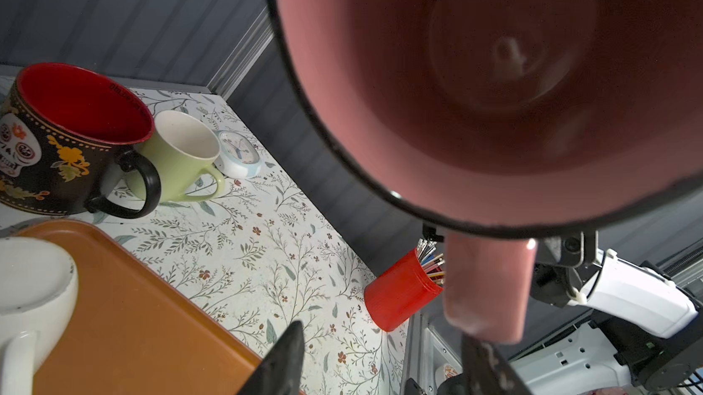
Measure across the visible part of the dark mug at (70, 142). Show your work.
Physical span ≈ 14.7 cm
Edge pixels: (68, 213), (74, 66)
Apparent span = √((74 - 68)² + (213 - 66)²) = 147 px
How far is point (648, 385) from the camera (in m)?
0.349
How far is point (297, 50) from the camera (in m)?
0.062
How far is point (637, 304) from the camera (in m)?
0.312
